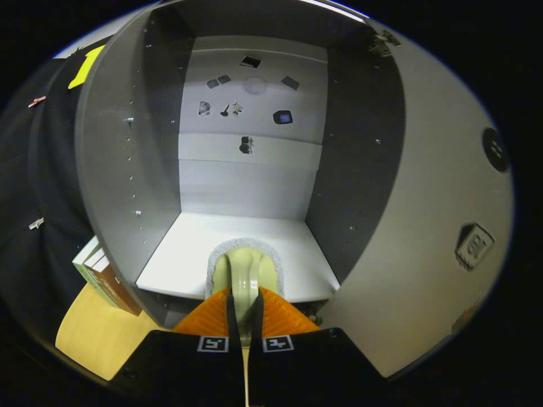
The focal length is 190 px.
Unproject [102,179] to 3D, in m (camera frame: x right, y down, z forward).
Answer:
(-0.185, -0.034, 0.141)

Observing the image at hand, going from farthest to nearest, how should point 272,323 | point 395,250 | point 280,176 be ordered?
1. point 280,176
2. point 395,250
3. point 272,323

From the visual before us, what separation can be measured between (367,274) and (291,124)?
38.3cm

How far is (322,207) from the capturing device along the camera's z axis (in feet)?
1.342

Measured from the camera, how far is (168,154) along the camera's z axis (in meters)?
0.332

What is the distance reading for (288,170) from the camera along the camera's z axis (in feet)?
1.478

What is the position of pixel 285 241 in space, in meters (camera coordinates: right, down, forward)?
(0.031, 0.094, 0.397)

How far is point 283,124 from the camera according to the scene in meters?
0.399

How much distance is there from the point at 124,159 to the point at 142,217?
4.69 inches

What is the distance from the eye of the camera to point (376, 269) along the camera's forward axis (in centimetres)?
19.8

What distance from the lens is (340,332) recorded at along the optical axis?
0.211 feet

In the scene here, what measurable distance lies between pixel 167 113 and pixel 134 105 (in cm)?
12.7

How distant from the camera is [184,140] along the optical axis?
38.1 cm

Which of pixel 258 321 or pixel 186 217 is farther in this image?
pixel 186 217

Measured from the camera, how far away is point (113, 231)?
0.546ft

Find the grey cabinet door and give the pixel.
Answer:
(424, 226)

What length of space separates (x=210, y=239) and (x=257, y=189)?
0.617 feet

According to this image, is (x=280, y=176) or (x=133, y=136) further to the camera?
(x=280, y=176)
